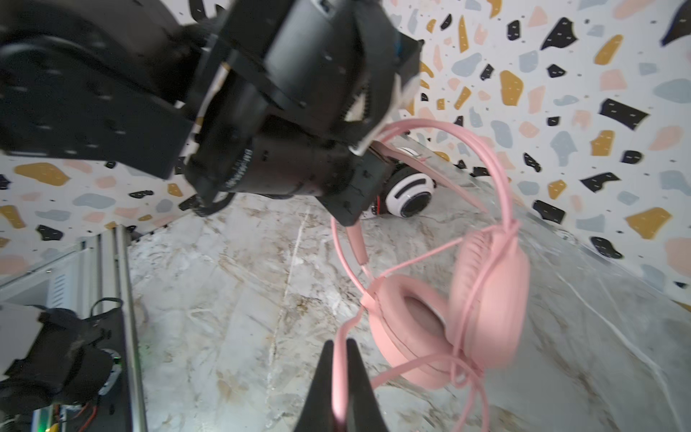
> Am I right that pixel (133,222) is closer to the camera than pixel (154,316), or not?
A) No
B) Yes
A
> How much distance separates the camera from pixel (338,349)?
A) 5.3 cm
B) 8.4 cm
B
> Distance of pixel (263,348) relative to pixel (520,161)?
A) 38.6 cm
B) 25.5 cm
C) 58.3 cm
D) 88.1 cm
C
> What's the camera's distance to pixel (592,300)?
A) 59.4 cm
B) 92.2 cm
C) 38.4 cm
C
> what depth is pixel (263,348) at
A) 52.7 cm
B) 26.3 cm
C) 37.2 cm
C
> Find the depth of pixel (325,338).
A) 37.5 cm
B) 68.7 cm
A
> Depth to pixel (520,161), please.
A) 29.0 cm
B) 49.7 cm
B
